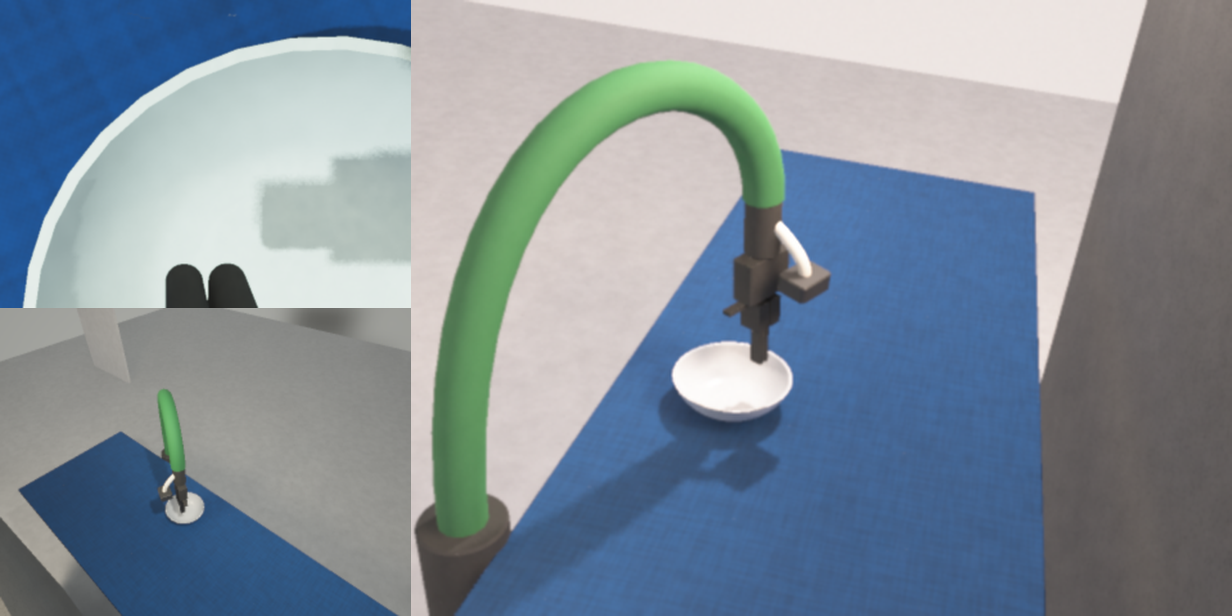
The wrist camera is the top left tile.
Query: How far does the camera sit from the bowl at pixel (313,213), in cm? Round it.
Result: approximately 18 cm
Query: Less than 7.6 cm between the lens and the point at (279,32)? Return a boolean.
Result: false
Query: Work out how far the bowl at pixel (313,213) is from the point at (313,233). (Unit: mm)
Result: approximately 6 mm
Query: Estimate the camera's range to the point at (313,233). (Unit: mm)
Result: approximately 183 mm
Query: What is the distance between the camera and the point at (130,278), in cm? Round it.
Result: approximately 18 cm
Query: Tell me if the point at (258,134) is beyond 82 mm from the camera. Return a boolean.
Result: true
